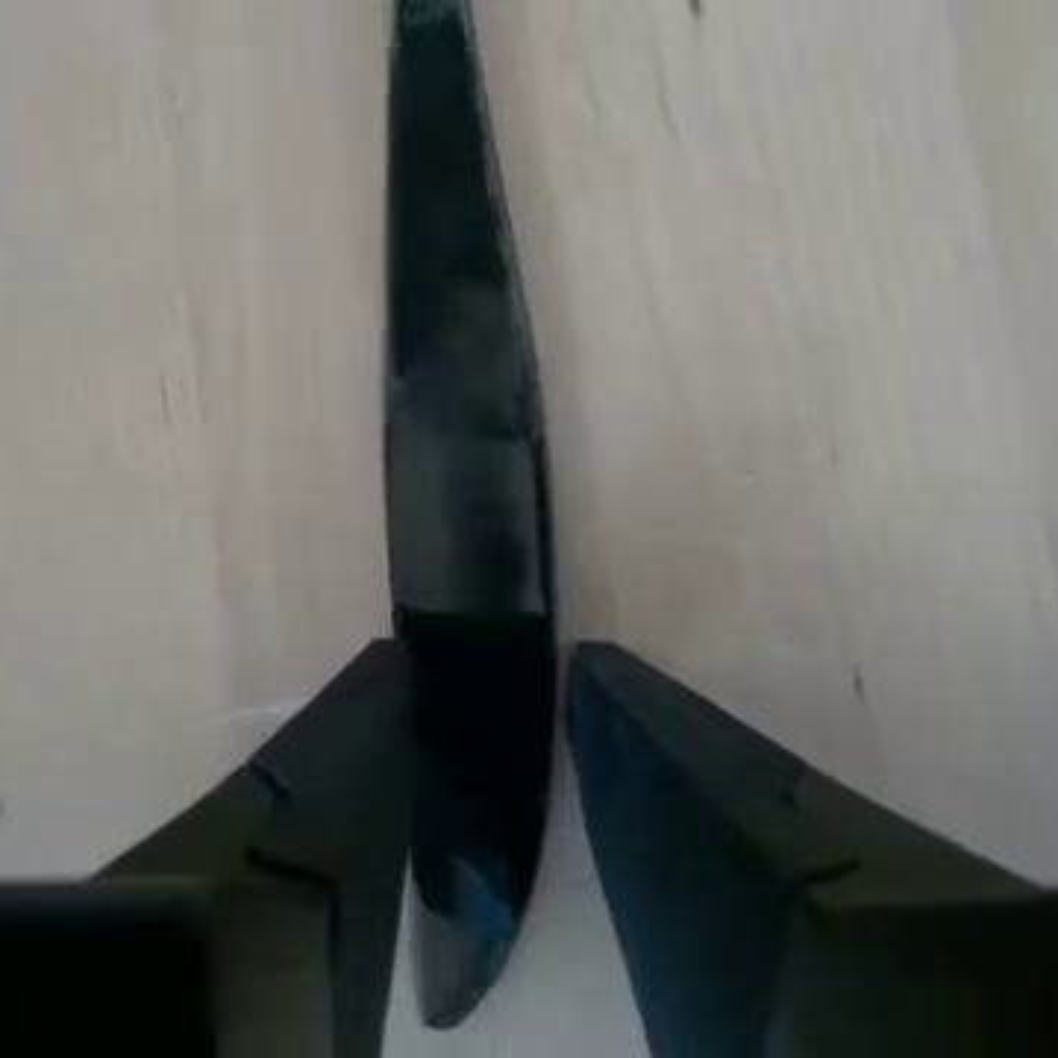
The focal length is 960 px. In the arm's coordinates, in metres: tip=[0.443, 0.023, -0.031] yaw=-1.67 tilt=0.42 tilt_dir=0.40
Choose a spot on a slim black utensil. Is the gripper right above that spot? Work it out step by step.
Slim black utensil: pixel (462, 559)
Spot straight below the gripper: (506, 689)
Gap right in the picture ~ 0.000 m
Gap up in the picture ~ 0.015 m
Picture right, in the arm's axes = (cos(yaw), sin(yaw)) = (cos(-1.67), sin(-1.67)) = (-0.099, -0.995)
Picture up, in the arm's axes = (-sin(yaw), cos(yaw)) = (0.995, -0.099)
Move = gap right * picture right + gap up * picture up = 0.000 * (-0.099, -0.995) + 0.015 * (0.995, -0.099) = (0.015, -0.001) m
Target = tip + move = (0.443, 0.023) + (0.015, -0.001) = (0.458, 0.022) m
Length of the move = sqrt(0.015**2 + (-0.001)**2) = 0.015 m
Lined up (within 0.02 m)? 0.015 < 0.02, so yes
